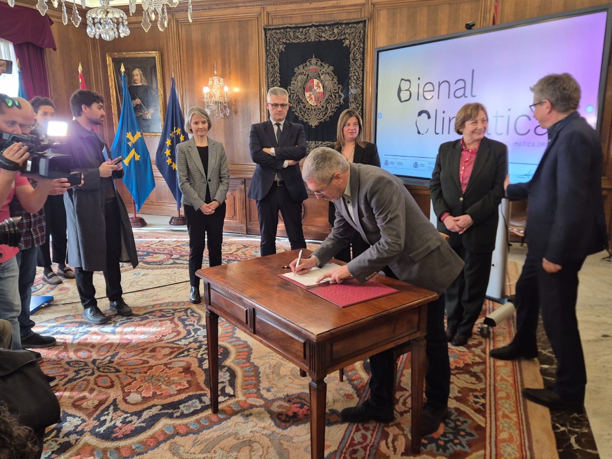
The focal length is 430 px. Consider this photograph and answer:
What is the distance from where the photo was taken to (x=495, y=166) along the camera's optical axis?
108 inches

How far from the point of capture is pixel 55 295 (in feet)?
12.7

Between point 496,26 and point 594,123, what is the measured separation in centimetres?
125

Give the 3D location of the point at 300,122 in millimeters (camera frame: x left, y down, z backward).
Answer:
(75, -1450, -5910)

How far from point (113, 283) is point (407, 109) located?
11.3ft

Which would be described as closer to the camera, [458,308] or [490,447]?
[490,447]

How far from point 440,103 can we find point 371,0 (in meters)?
1.78

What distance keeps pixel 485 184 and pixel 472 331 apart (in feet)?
3.45

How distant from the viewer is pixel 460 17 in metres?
4.97

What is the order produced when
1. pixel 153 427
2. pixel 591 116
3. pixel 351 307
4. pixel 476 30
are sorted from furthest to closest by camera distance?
pixel 476 30 → pixel 591 116 → pixel 153 427 → pixel 351 307

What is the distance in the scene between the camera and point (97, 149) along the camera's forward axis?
10.3 feet

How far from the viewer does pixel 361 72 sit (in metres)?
5.48

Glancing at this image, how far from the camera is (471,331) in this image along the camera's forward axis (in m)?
2.96

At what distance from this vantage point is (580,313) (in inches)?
134

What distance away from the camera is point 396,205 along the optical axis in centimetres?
174

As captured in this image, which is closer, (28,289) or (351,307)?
(351,307)

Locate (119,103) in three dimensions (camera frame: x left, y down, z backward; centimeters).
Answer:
(299, -202, -695)

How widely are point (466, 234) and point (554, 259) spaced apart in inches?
31.0

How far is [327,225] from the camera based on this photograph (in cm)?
580

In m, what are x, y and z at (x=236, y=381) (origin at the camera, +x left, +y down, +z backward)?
(0.39, 0.86, -2.46)

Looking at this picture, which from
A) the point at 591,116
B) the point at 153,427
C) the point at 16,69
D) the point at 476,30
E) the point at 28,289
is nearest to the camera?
the point at 153,427

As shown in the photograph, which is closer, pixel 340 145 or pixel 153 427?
pixel 153 427

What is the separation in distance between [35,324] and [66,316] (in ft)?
0.69
